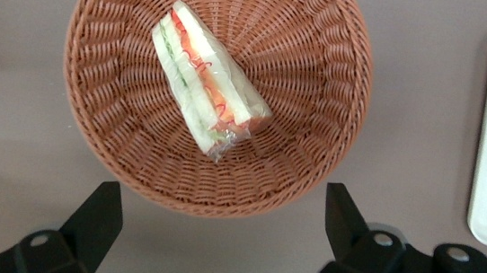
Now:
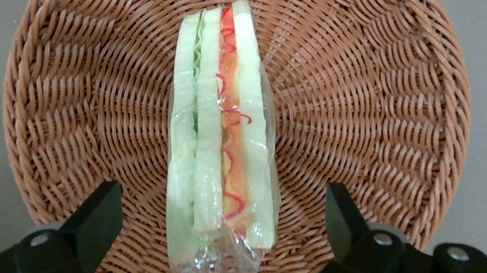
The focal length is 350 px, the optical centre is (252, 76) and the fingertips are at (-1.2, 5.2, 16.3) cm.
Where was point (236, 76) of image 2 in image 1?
[192, 45]
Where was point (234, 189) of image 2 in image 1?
[218, 101]
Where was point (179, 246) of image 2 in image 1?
[203, 143]
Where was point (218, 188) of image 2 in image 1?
[210, 106]
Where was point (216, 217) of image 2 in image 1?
[214, 119]
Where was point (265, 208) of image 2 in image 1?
[236, 100]
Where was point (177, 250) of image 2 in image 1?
[204, 145]
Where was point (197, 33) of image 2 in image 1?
[162, 35]
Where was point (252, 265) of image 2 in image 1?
[245, 131]
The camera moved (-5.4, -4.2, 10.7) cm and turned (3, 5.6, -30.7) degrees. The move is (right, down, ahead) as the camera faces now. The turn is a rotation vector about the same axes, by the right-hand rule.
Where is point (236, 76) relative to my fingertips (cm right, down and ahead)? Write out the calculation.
Match in image 1: (192, 45)
Lens distortion: small
Corrected for the turn = (192, 45) rotated by (-3, -5.6, 30.7) degrees = (178, 27)
Disparity in x = 178 − 236 = -58 px
Pixels from centre = 178 − 252 = -74 px
Depth = (focal length × move right − pixels from centre × move ahead) / disparity = (350 × (-5.4) − (-74) × 10.7) / (-58) = (-1890 − (-791.8)) / (-58) = -1098.2 / (-58) = 18.9 cm
Right of the camera = (x − centre x) × depth / focal length = (236 − 252) × 18.9 / 350 = -0.9 cm
Down from the camera = (y − centre y) × depth / focal length = (76 − 76) × 18.9 / 350 = 0.0 cm
Offset = (right, down, depth) − fingertips = (-0.9, 0.0, 18.9) − (-1.2, 5.2, 16.3) = (0.3, -5.2, 2.6) cm
Would the fingertips close on that exact spot? no
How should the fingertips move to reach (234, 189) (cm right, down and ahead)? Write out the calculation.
Match in image 1: (218, 101)
Lens distortion: small
Corrected for the turn = (218, 101) rotated by (-3, -5.6, 30.7) degrees = (171, 89)
Disparity in y = 89 − 189 = -100 px
Pixels from centre = 89 − 76 = 13 px
Depth = (focal length × move down − pixels from centre × move ahead) / disparity = (350 × (-4.2) − 13 × 10.7) / (-100) = (-1470 − 139.1) / (-100) = -1609.1 / (-100) = 16.1 cm
Right of the camera = (x − centre x) × depth / focal length = (234 − 252) × 16.1 / 350 = -0.8 cm
Down from the camera = (y − centre y) × depth / focal length = (189 − 76) × 16.1 / 350 = 5.2 cm
Offset = (right, down, depth) − fingertips = (-0.8, 5.2, 16.1) − (-1.2, 5.2, 16.3) = (0.4, 0.0, -0.2) cm
Would the fingertips close on that exact spot? yes
